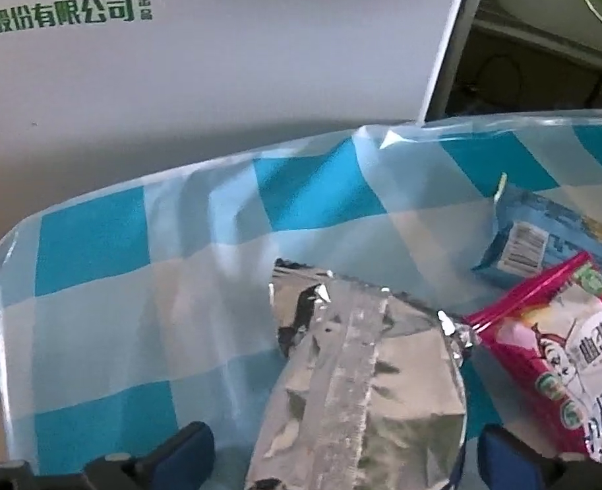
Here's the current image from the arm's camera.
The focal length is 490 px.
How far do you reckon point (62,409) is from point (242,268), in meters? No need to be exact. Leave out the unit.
0.09
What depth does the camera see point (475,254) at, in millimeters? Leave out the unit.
213
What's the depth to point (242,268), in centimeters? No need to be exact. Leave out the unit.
20
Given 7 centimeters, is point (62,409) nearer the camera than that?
no
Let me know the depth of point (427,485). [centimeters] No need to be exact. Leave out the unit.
11
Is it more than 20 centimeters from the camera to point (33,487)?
no
